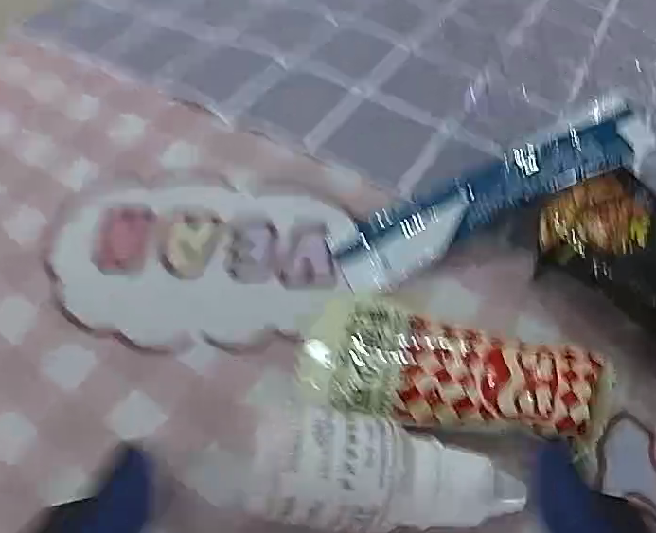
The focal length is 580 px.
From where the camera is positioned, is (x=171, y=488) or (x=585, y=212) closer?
(x=171, y=488)

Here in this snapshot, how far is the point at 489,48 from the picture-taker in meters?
0.225

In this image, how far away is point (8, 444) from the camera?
0.402 ft

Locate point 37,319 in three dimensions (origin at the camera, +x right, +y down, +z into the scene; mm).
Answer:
(-78, 13, 143)

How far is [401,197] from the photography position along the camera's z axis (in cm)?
17.3

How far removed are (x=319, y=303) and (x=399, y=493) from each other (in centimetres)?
5.8

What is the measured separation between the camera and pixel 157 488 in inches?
4.72

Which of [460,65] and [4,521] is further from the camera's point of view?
[460,65]

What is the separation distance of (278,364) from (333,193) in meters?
0.058

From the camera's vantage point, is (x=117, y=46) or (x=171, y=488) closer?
(x=171, y=488)

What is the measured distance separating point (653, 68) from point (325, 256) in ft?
0.634

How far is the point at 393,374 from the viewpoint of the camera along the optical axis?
13.0 cm

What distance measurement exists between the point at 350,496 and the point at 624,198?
0.118m

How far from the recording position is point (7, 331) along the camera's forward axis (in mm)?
140

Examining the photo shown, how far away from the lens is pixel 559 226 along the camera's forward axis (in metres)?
0.150

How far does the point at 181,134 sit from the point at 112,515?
0.422ft

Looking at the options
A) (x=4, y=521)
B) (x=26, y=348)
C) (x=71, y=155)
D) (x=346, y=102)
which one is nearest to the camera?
(x=4, y=521)

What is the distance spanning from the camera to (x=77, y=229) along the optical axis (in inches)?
6.34

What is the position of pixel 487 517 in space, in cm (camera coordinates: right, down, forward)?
(3.5, 5.5, 11.7)

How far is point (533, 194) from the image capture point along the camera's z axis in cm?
15.9

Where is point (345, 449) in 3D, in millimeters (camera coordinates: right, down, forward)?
(3, 34, 106)

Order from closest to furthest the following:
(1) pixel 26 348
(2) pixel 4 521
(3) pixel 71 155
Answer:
(2) pixel 4 521
(1) pixel 26 348
(3) pixel 71 155
